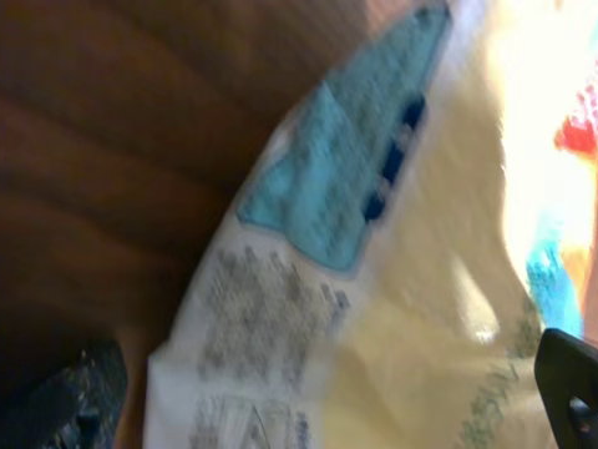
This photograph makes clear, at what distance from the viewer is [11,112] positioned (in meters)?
0.073

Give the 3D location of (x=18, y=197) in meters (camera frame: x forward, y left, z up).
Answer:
(0.077, 0.052, 0.005)

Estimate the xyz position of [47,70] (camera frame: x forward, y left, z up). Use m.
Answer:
(0.076, 0.046, 0.028)

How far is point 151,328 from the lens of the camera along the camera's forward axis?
0.111 meters

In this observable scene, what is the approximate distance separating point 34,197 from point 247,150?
0.062 metres

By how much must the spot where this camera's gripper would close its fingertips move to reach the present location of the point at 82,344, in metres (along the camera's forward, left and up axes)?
(0.000, 0.055, 0.007)

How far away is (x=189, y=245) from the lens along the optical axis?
116 mm

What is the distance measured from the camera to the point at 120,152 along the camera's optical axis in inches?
3.62

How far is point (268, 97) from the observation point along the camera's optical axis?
0.427 ft

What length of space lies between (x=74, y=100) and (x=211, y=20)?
4.2cm

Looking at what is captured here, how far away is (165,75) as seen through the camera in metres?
0.097

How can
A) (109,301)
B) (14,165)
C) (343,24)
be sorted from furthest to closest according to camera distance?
(343,24) → (109,301) → (14,165)

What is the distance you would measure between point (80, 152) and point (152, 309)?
0.045m

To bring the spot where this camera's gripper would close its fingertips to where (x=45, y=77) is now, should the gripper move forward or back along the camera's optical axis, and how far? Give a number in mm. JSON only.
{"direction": "back", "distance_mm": 18}

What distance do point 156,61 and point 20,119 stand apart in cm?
3.2

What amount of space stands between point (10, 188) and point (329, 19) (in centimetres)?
11.9

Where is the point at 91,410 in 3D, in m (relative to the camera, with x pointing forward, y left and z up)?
(0.082, 0.041, -0.037)

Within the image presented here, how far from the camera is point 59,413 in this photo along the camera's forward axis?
7.2 cm

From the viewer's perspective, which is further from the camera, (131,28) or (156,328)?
(156,328)

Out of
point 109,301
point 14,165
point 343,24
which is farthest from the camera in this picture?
point 343,24

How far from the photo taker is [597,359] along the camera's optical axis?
7.2cm

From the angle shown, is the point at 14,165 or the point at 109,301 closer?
the point at 14,165

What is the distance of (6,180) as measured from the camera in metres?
0.075

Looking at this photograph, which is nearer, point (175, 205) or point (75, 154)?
point (75, 154)

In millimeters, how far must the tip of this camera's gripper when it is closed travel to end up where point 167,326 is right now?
47

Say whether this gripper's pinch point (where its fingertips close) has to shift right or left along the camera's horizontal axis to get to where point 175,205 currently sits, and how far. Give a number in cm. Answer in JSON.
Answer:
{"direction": "left", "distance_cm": 3.8}

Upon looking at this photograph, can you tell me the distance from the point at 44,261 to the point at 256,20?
8.4 cm
